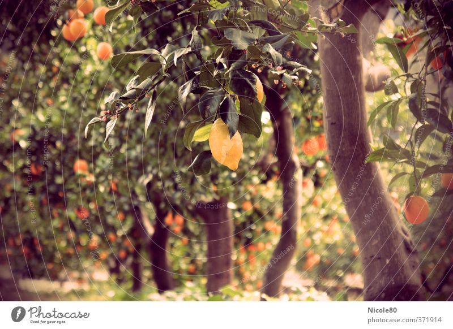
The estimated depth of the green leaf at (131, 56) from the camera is 1.27 m.
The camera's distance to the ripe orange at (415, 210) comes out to 1.70 m.
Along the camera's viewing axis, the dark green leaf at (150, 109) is 1.21 m out.
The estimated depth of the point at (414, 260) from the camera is 1.69 m.
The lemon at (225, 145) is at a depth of 1.25 m.
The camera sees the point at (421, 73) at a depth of 1.73 m.
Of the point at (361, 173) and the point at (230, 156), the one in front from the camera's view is the point at (230, 156).
